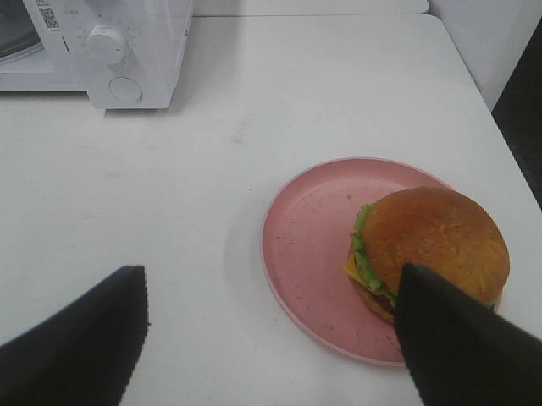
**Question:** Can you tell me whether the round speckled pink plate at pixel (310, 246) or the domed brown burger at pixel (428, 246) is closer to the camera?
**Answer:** the domed brown burger

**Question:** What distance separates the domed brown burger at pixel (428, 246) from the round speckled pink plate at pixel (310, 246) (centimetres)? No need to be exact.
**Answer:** 12 cm

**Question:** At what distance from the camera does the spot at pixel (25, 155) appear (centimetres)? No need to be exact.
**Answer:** 49 cm

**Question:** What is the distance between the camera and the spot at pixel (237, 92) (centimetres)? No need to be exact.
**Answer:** 56 cm

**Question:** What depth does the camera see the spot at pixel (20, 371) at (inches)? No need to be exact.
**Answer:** 3 in

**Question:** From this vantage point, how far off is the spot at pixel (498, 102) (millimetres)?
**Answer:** 603 mm

